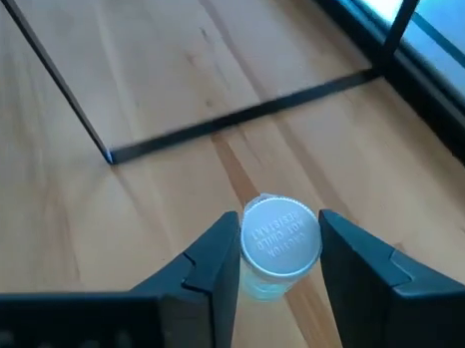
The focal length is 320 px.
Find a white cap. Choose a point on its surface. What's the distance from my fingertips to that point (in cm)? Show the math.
Where the fingertips would meet: at (282, 223), depth ≈ 10.9 cm
White cap: at (280, 241), depth ≈ 9.8 cm
Forward = object depth - fingertip depth = 9.8 - 10.9 = -1.1 cm
Right of the fingertips ≈ -0.2 cm
Down from the fingertips ≈ 0.4 cm
Distance = √(forward² + right² + down²) = √((-1.1)² + (-0.2)² + 0.4²) = 1.2 cm
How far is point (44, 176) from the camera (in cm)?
18.6
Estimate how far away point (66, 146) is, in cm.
19.8
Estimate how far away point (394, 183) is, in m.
0.195
